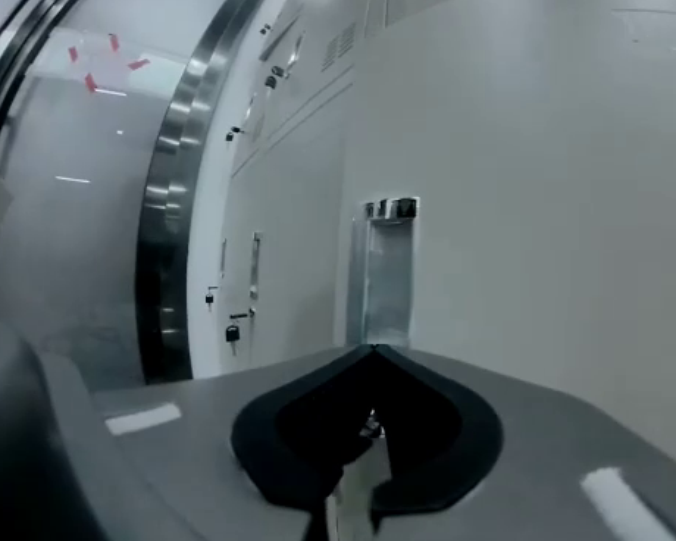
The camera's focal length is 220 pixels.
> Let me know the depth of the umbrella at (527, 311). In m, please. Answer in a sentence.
I'd need a view that shows the umbrella, and this one doesn't.
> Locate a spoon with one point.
There isn't a spoon in this view.
